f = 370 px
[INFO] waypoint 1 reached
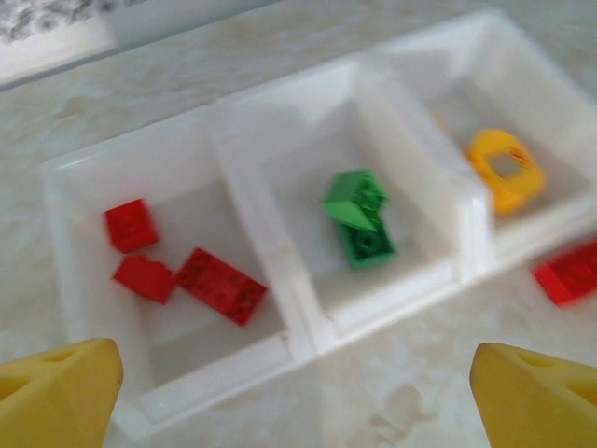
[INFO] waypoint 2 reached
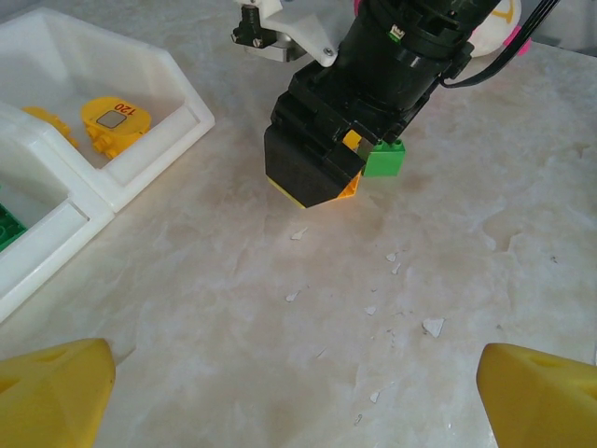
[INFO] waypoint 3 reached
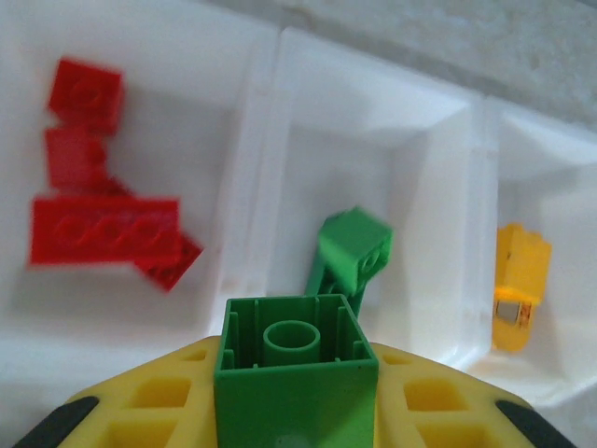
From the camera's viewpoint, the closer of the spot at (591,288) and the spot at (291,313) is the spot at (291,313).
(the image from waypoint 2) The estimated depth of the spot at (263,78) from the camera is 409mm.
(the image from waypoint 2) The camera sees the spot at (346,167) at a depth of 215mm.
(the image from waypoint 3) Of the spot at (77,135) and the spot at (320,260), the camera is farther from the spot at (320,260).
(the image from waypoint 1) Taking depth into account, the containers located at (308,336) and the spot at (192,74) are 296mm apart.
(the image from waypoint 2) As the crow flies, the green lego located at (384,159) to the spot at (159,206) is 191mm.
